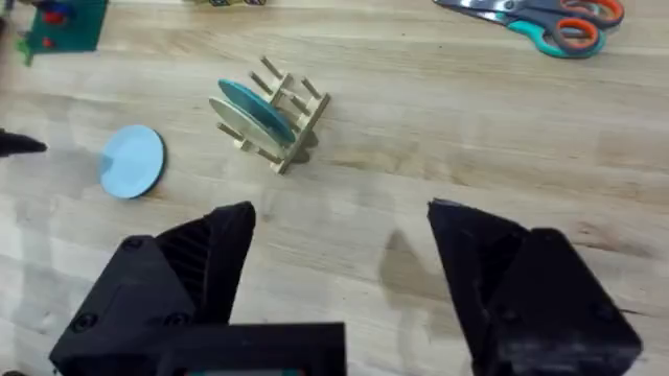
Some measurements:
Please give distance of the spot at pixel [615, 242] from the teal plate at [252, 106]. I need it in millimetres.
I'd say 413 millimetres.
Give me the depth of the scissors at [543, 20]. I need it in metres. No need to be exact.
Looks like 0.45 metres.
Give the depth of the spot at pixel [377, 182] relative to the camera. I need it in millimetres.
Approximately 482 millimetres.
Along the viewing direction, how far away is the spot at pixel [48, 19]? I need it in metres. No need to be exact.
0.67 metres, roughly.
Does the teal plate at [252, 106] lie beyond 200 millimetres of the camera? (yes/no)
Yes.
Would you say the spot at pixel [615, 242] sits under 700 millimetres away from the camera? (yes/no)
Yes.
